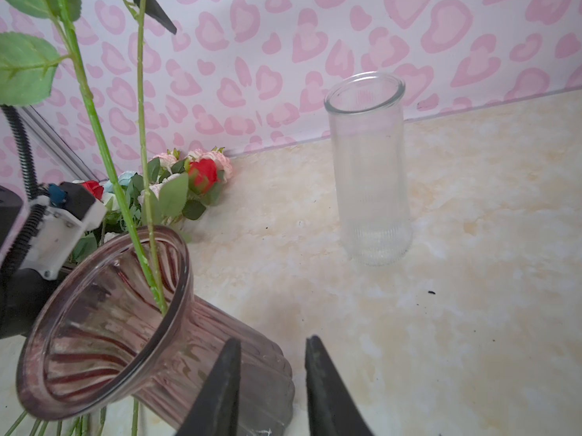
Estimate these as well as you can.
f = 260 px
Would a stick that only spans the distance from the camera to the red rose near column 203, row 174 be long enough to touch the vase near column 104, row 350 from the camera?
yes

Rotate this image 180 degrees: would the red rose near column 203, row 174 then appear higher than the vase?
no

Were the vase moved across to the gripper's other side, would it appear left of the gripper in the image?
no

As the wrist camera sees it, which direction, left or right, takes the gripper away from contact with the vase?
right

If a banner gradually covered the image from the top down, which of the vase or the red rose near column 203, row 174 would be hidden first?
the red rose

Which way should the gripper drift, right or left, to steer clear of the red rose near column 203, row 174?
right

